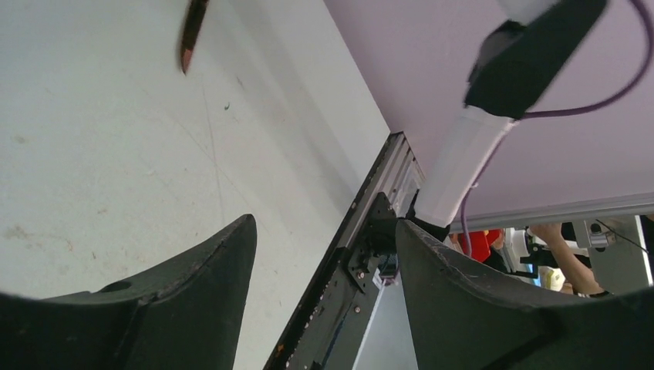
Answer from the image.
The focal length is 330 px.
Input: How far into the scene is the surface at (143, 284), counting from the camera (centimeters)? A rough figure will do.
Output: About 8 centimeters
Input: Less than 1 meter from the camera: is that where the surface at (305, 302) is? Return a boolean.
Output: True
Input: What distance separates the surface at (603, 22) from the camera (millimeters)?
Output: About 543 millimeters
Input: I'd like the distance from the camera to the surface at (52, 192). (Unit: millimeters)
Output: About 259 millimeters
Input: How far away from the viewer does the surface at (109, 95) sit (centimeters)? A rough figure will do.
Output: About 31 centimeters
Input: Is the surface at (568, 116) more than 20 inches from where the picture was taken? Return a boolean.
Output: True
